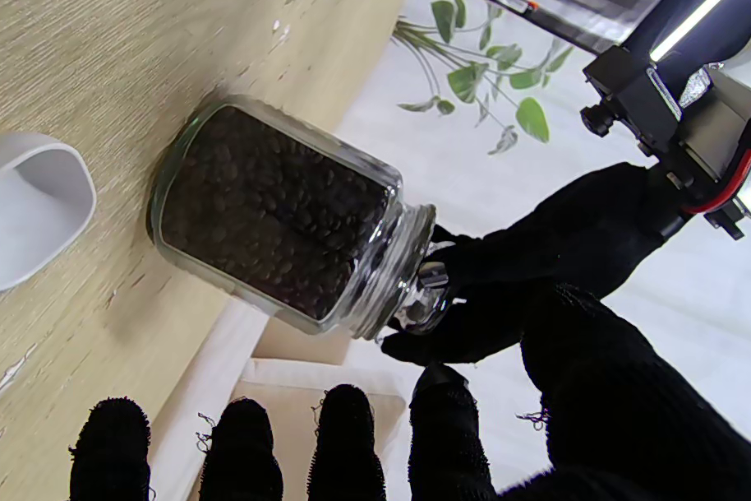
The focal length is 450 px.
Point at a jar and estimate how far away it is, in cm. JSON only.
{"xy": [282, 217], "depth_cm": 24.1}
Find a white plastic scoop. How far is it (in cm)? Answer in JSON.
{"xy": [4, 203], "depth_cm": 13.0}
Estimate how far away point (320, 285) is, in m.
0.243
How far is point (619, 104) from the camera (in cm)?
20.9
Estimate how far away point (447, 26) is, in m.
1.003
